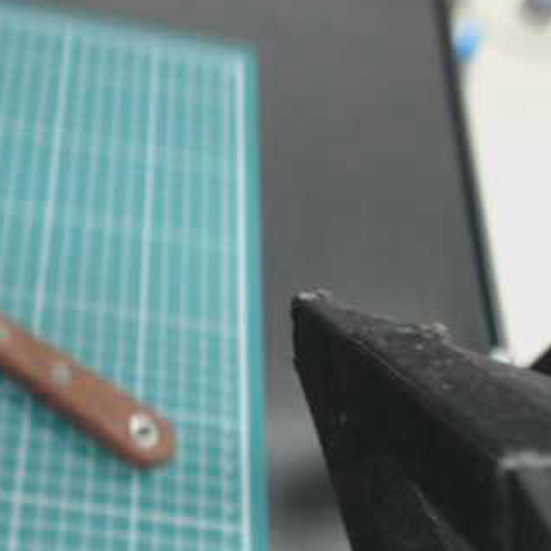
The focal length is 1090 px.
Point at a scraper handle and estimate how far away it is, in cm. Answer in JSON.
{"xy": [124, 424], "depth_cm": 46.5}
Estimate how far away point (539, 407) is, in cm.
9.9
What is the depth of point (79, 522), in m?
0.452
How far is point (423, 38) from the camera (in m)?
0.676
